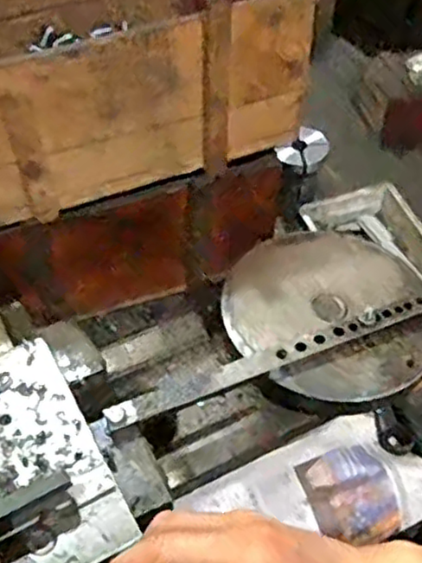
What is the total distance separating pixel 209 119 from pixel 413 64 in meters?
1.870

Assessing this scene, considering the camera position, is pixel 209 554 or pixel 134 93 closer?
pixel 209 554

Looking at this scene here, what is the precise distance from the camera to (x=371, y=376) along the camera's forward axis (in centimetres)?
56.1

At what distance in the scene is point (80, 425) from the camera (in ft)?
1.512

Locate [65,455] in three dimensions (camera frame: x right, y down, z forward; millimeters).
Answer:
(-98, 117, 446)

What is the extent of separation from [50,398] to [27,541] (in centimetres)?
10.3

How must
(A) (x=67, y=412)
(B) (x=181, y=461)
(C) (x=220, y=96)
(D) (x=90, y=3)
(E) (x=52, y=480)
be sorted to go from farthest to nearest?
(D) (x=90, y=3) → (C) (x=220, y=96) → (B) (x=181, y=461) → (A) (x=67, y=412) → (E) (x=52, y=480)

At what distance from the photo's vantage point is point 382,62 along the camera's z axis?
2.336m

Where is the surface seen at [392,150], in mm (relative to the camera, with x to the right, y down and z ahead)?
(632, -453, 2412)

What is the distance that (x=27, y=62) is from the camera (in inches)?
20.54

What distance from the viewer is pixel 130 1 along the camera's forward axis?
75.4 centimetres

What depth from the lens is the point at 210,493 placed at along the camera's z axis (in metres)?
0.606

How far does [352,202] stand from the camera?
2.830 ft

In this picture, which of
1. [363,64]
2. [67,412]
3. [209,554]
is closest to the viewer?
[209,554]

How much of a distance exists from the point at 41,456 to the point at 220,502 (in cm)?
21.0

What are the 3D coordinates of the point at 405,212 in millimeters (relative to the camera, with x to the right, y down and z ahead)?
(237, -84, 841)

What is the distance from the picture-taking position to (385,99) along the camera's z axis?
2.370 m

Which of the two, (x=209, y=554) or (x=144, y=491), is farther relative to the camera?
(x=144, y=491)

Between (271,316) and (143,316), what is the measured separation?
221 mm

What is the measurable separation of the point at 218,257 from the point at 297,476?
0.260m

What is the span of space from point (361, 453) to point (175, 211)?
30.6 centimetres

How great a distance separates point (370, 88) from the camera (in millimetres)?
2372

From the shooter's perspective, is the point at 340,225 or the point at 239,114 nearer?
the point at 239,114
